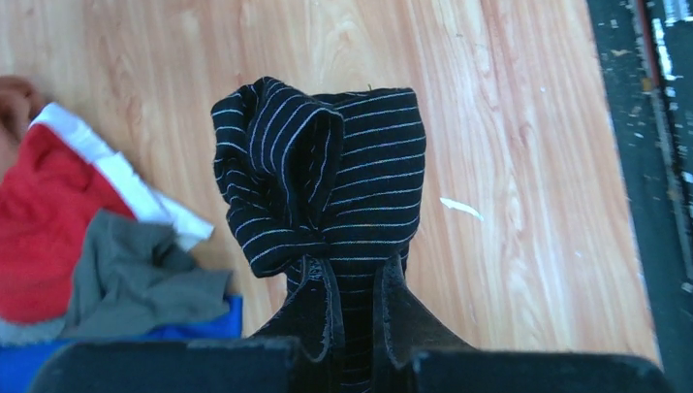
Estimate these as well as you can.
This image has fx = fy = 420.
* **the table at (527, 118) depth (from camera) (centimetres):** 29.4
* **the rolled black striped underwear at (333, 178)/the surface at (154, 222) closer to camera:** rolled black striped underwear at (333, 178)
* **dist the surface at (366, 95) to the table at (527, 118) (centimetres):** 20.4
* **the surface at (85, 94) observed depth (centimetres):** 37.4
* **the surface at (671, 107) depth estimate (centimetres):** 27.4
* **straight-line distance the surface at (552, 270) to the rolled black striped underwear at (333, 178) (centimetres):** 23.2
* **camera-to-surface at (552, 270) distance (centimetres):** 29.0
